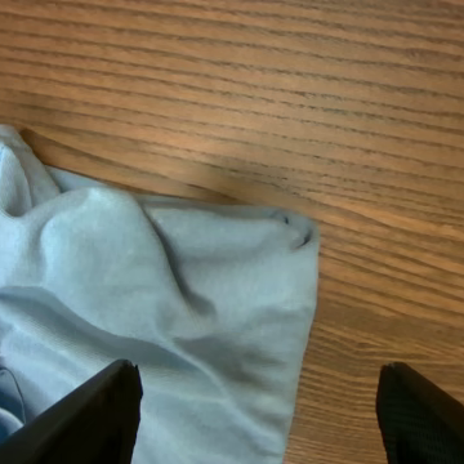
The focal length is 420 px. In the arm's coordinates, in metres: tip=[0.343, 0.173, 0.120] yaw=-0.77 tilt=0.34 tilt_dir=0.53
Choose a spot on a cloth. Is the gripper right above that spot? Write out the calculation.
Cloth: pixel (34, 275)
Going straight down, the gripper lands at: (237, 274)
Gap right in the image: about -0.100 m
Gap up in the image: about 0.001 m
Image right, in the arm's axes = (cos(yaw), sin(yaw)) = (cos(-0.77), sin(-0.77)) = (0.718, -0.696)
Image up, in the arm's axes = (-sin(yaw), cos(yaw)) = (0.696, 0.718)
Move = gap right * image right + gap up * image up = -0.100 * (0.718, -0.696) + 0.001 * (0.696, 0.718) = (-0.071, 0.070) m
Target = tip + move = (0.343, 0.173) + (-0.071, 0.070) = (0.272, 0.243) m
Length of the move = sqrt((-0.071)^2 + 0.070^2) = 0.100 m
Lined up (within 0.02 m)? 0.100 >= 0.02, so no
